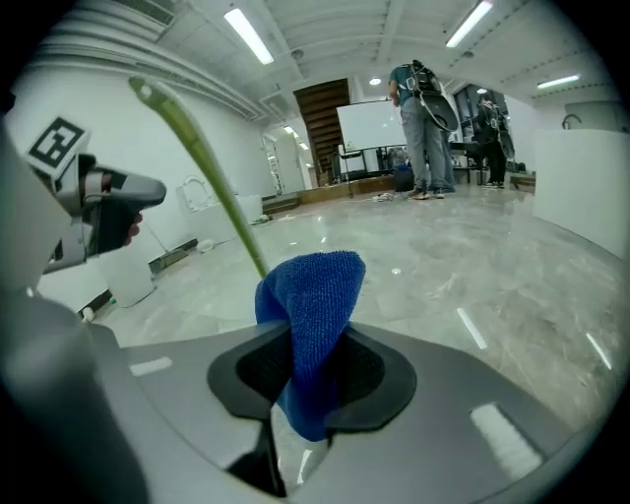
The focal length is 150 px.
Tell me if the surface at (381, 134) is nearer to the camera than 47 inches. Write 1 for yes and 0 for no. 0
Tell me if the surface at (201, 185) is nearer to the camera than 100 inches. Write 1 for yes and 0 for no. 1
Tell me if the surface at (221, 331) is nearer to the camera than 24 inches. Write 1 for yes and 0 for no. 1
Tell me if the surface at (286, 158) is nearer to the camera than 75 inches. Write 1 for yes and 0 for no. 0
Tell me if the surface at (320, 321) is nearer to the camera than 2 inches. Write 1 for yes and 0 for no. 0
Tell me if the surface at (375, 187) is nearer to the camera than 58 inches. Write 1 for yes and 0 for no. 0
